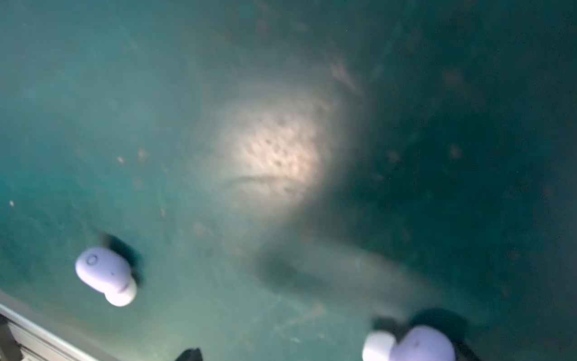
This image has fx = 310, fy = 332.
[INFO] camera-to-point 14,115 distance: 13.4 centimetres
[INFO] range to point 374,150: 7.6 centimetres
[INFO] point 255,245 or point 346,173 farther away: Point 255,245
[INFO] point 212,321 depth from viewpoint: 13.7 centimetres
[INFO] greater camera distance (point 359,68, point 68,79): Point 68,79
[INFO] point 68,79 to point 255,245 straight line: 8.3 centimetres
